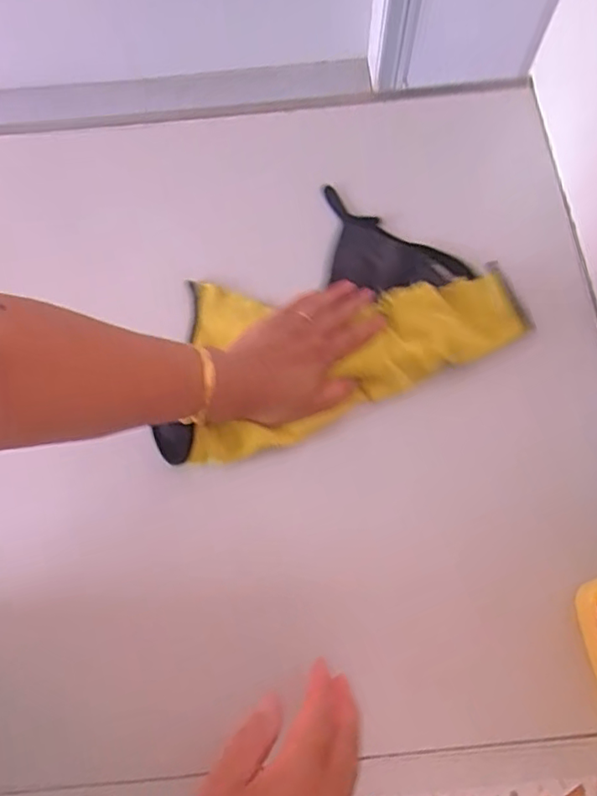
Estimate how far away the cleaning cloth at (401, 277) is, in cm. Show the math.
Edge pixels: (152, 433), (501, 272)
Real size ≈ 34.2 cm
Apparent size = √((501 - 152)² + (433 - 272)²) = 384 px
Focal length ≈ 580 px
Depth = focal length × real size / apparent size = 580 × 34.2 / 384 = 51.7 cm
